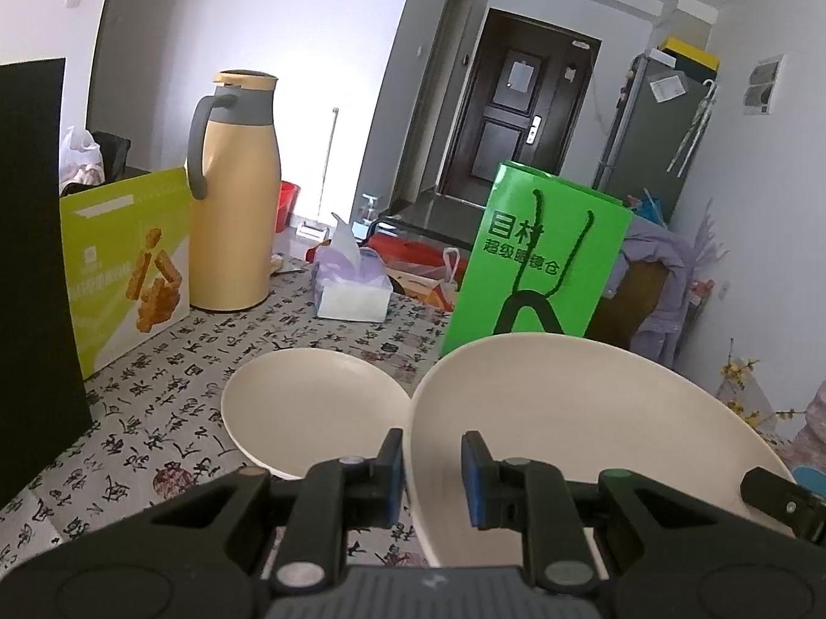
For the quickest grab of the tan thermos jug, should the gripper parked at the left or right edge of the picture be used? Left
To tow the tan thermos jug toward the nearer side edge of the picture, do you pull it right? No
